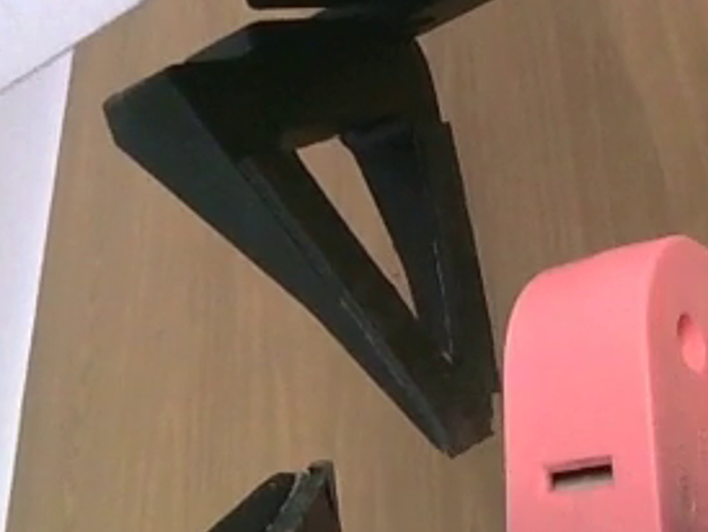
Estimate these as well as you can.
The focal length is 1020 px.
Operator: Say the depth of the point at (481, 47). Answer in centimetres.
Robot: 35 cm
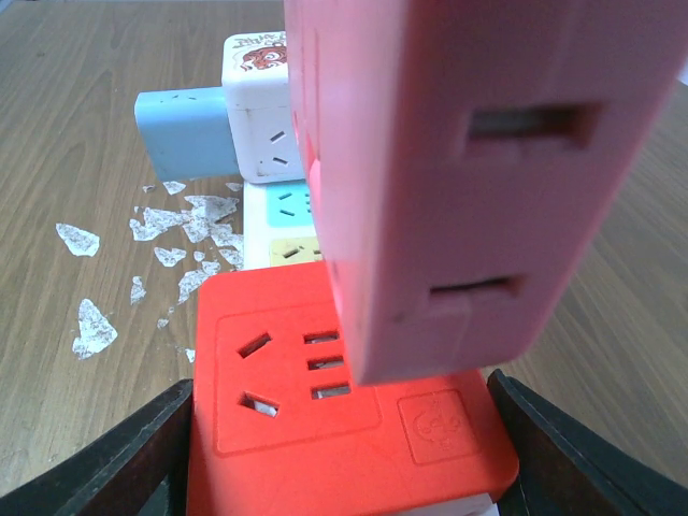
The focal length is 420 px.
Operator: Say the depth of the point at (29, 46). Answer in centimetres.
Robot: 40 cm
